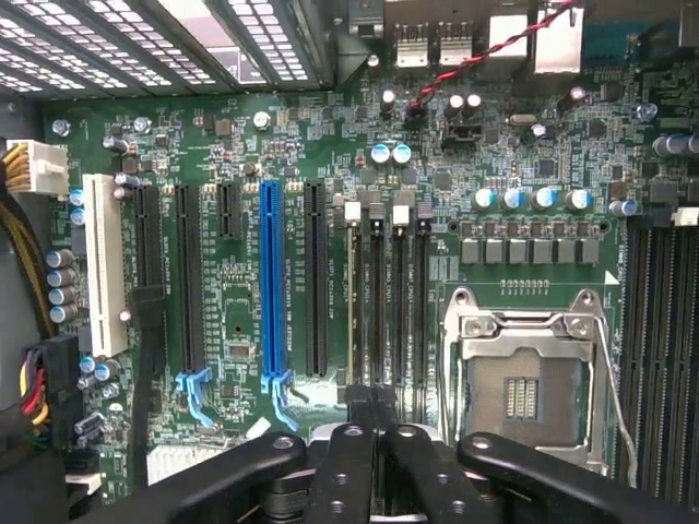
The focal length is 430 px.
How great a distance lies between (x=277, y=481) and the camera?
9.4 cm

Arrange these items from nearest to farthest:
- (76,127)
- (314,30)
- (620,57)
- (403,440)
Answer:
(403,440) → (314,30) → (620,57) → (76,127)

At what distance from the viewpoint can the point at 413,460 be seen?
0.094m

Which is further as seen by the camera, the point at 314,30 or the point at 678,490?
the point at 678,490

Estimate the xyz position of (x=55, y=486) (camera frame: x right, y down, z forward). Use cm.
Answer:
(-13.3, 9.9, 19.3)

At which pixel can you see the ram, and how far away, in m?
(355, 300), 0.201 m

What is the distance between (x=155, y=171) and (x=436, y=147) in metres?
0.133

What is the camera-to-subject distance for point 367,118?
19.6 cm

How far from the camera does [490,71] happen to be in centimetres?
17.7

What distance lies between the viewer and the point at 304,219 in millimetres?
193

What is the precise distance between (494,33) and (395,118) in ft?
0.170

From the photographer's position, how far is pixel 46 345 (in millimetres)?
198

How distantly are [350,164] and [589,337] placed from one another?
0.436ft

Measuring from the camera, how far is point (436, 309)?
0.654ft

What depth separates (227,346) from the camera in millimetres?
211

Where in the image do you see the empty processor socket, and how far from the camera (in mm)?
[530,377], 197 mm

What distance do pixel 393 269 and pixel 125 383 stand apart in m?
0.148

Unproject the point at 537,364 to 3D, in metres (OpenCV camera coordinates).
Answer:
(0.087, 0.044, 0.195)

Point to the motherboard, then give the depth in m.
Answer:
(525, 176), 0.191 m

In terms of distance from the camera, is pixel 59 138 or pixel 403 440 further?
pixel 59 138
